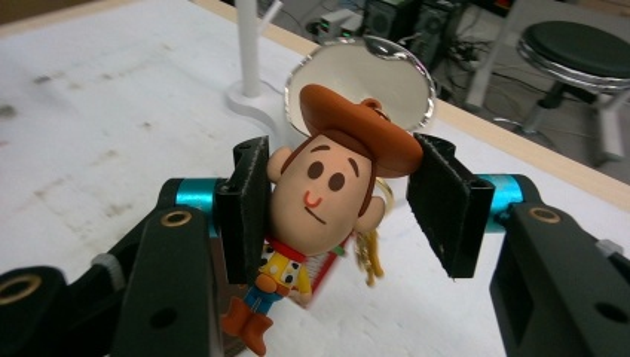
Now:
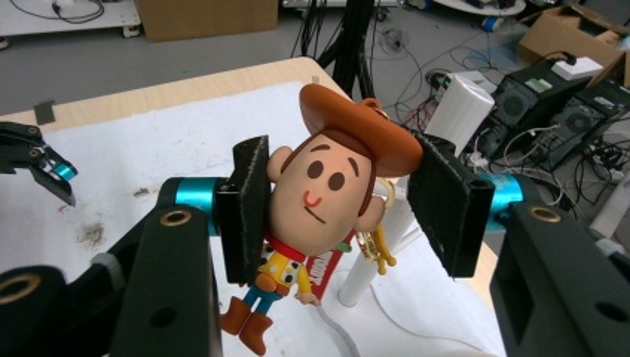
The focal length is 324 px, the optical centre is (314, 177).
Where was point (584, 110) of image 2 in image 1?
[434, 13]
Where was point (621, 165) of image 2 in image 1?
[476, 56]
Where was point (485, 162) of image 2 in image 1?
hidden
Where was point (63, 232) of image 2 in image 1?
out of view
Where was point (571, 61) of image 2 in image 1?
out of view
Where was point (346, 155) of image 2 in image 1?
moved
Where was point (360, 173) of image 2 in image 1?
moved
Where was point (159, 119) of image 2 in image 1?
[40, 33]
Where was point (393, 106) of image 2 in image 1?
hidden
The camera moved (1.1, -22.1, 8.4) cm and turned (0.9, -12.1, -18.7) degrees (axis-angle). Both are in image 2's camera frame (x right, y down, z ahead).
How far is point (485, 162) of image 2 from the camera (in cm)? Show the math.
Match in image 1: hidden, so can't triangulate
Depth: about 144.2 cm
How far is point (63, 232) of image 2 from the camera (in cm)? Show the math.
Match in image 1: out of view, so can't triangulate
Depth: about 33.3 cm
